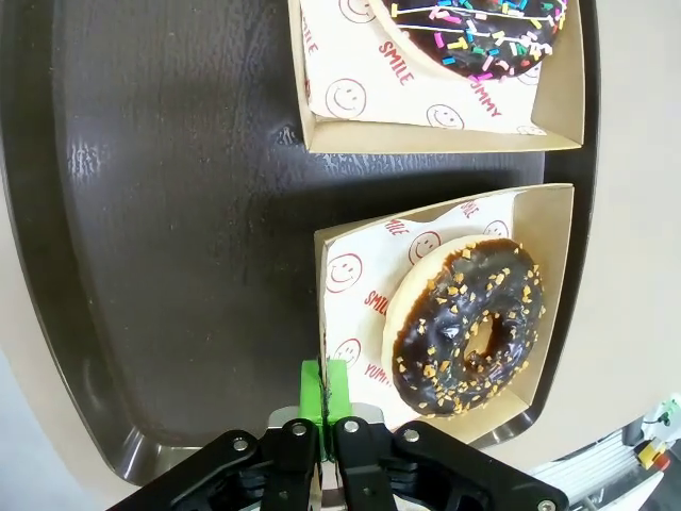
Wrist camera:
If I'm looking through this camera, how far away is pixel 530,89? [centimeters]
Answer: About 16.4 centimeters.
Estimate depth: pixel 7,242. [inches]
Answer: 6.1 inches, roughly.
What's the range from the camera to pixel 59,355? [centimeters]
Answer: It's roughly 15.4 centimeters from the lens.
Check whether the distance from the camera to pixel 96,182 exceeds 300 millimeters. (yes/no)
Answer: No.
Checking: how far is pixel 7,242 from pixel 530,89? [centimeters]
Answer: Best guess: 28.8 centimeters.
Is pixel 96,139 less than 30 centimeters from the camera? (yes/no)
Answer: Yes.
